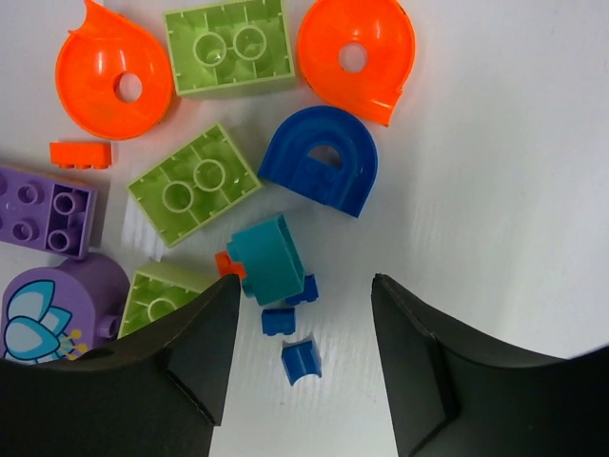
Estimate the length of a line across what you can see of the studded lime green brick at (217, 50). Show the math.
True size ≈ 4.7 cm
Edge pixels: (170, 58), (289, 40)
Size in pixels = √((289 - 170)² + (58 - 40)²) = 120 px
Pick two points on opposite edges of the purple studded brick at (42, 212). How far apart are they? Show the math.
True size ≈ 3.1 cm
Edge pixels: (34, 248), (50, 178)
Size in pixels = √((50 - 34)² + (248 - 178)²) = 72 px
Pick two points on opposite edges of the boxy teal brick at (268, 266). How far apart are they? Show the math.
True size ≈ 3.1 cm
Edge pixels: (252, 226), (281, 299)
Size in pixels = √((281 - 252)² + (299 - 226)²) = 79 px
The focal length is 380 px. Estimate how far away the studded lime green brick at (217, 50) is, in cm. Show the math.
Distance from the camera = focal length · true size / size in pixels = 380 · 4.7 / 120 = 14.9 cm
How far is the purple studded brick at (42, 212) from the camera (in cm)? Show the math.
Distance from the camera = focal length · true size / size in pixels = 380 · 3.1 / 72 = 16.4 cm
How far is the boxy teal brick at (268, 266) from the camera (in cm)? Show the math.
Distance from the camera = focal length · true size / size in pixels = 380 · 3.1 / 79 = 14.9 cm
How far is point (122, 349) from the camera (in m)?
0.079
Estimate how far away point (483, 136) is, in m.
0.171
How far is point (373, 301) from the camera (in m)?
0.145
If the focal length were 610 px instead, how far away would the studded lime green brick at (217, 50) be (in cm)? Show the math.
Distance from the camera = focal length · true size / size in pixels = 610 · 4.7 / 120 = 23.9 cm
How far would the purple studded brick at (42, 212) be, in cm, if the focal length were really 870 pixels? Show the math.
Distance from the camera = focal length · true size / size in pixels = 870 · 3.1 / 72 = 37.5 cm
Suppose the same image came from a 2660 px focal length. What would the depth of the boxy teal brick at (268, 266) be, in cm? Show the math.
Distance from the camera = focal length · true size / size in pixels = 2660 · 3.1 / 79 = 104.4 cm
